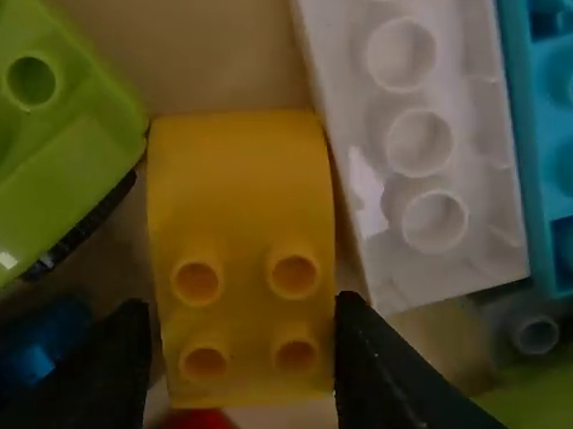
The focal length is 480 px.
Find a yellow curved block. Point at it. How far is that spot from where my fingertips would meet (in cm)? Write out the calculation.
Where the fingertips would meet: pixel (243, 321), depth ~ 9.5 cm
Yellow curved block: pixel (241, 175), depth ~ 8.1 cm
Ahead = object depth - fingertip depth = 8.1 - 9.5 = -1.4 cm
Right of the fingertips ~ 0.0 cm
Down from the fingertips ~ -3.0 cm
Straight-line distance = sqrt(ahead**2 + right**2 + down**2) = sqrt((-1.4)**2 + 0.0**2 + (-3.0)**2) = 3.3 cm
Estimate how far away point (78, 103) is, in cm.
7.5
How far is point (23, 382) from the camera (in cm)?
8.8
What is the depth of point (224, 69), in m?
0.09
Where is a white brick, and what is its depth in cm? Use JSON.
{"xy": [406, 86], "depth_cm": 8.1}
